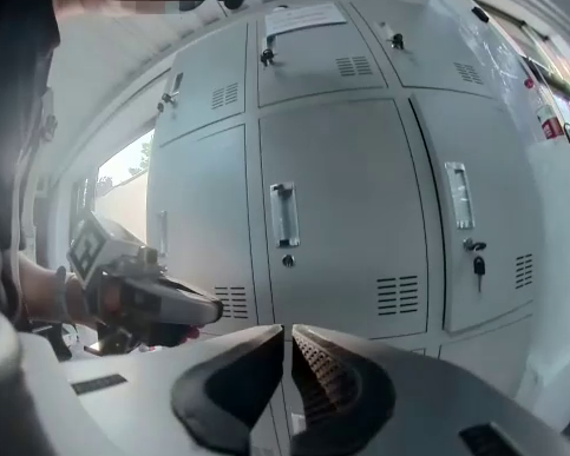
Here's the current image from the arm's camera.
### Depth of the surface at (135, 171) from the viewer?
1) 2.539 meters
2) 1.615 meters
2

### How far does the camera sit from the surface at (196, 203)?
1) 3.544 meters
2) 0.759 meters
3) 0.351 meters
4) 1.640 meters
3

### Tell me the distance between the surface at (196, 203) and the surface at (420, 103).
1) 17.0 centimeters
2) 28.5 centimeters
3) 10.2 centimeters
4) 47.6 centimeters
4

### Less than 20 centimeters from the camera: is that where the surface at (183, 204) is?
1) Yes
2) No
2

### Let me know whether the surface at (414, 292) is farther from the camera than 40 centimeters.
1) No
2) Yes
1

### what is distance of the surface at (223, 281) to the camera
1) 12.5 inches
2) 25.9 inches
1

